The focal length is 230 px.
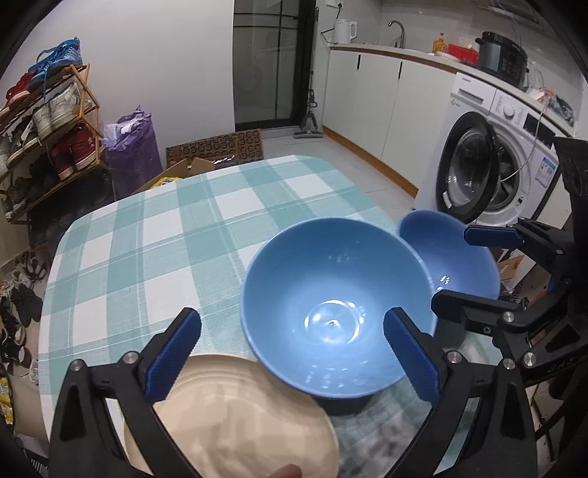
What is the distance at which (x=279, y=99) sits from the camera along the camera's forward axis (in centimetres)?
160.1

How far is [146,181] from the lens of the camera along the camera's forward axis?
72.6 cm

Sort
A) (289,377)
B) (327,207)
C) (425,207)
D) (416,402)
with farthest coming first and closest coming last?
(425,207) > (327,207) > (416,402) > (289,377)

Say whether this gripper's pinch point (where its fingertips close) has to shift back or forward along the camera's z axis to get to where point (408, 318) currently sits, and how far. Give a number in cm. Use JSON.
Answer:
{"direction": "back", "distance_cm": 3.3}

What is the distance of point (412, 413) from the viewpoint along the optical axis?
174mm

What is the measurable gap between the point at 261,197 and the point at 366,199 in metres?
0.21

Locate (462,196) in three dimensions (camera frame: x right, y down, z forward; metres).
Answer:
(0.781, -0.216, 0.804)

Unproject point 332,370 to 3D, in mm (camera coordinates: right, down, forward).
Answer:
(36, 115, 180)

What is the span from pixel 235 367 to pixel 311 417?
0.291 feet

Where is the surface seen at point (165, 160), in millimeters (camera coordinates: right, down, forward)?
(-637, -419, 950)

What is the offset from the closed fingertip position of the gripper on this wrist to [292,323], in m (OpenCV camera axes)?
(0.001, 0.048, 0.095)

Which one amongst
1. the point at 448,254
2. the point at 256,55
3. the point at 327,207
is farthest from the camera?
the point at 256,55

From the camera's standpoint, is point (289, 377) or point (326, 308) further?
point (326, 308)

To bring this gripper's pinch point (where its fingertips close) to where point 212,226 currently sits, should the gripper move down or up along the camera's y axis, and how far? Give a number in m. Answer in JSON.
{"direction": "up", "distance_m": 0.064}

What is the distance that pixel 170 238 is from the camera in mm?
336

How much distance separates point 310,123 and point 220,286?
1.89 meters

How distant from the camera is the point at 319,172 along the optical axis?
0.50 m

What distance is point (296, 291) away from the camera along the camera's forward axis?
0.24 metres

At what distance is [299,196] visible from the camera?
43.0 cm

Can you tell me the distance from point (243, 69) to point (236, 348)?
5.902ft

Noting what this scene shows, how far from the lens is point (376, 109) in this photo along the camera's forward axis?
1259 millimetres

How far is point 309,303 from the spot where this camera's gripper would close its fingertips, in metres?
0.12

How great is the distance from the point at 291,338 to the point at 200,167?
0.86m

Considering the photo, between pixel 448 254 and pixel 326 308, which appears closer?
pixel 326 308

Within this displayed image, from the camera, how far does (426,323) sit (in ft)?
0.53

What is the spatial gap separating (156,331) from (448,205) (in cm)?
103.9

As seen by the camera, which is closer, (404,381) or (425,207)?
(404,381)
